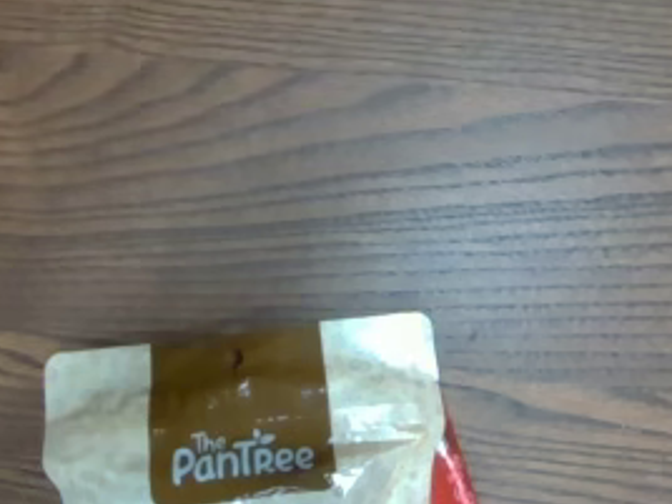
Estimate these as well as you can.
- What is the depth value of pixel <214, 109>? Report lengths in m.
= 0.344
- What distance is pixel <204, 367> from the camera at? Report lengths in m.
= 0.320
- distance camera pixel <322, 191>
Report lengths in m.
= 0.341
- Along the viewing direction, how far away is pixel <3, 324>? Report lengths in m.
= 0.334
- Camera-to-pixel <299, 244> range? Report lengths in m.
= 0.339
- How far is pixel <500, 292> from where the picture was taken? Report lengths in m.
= 0.339
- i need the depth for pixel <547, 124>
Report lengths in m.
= 0.345
